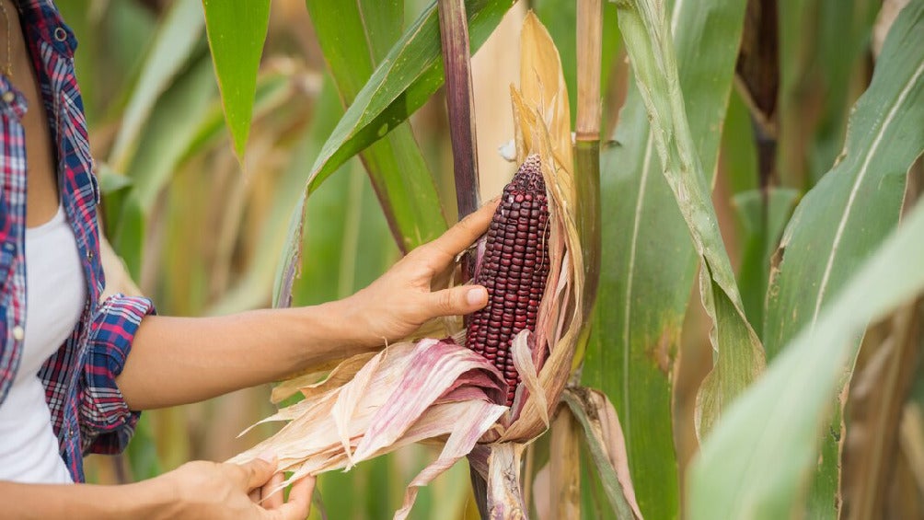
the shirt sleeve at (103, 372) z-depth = 104.8 cm
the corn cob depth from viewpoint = 96.8 cm
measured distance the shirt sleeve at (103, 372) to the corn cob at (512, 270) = 32.5 cm
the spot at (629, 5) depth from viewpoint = 92.9 cm
